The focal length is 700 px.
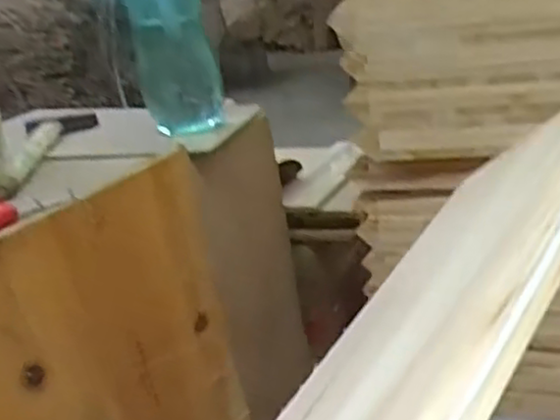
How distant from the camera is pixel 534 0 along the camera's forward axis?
604mm

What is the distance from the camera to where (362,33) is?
664mm

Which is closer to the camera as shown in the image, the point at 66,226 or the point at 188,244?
the point at 66,226

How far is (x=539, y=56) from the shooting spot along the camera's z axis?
24.29 inches

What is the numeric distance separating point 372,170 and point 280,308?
207 millimetres

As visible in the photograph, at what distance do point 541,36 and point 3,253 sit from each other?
46.0 centimetres

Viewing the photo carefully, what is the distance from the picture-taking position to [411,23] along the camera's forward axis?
0.645m

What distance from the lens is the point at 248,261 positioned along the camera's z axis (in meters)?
0.760

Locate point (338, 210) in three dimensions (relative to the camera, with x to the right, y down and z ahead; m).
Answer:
(0.075, 0.001, 0.878)

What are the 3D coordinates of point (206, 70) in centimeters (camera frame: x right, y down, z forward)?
(-6.7, -13.3, 74.5)

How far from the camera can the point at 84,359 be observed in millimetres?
567

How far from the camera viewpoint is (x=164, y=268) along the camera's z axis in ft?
2.128

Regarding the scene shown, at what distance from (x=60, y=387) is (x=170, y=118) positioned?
12.15 inches

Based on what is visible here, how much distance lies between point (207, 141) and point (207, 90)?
0.197 ft

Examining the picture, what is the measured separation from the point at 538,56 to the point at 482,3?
0.067 meters

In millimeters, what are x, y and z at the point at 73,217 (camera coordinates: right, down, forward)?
(-150, 9, 563)

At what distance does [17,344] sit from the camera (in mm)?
515

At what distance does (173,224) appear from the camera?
2.168 ft

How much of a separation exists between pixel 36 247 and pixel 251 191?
278mm

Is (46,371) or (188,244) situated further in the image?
(188,244)
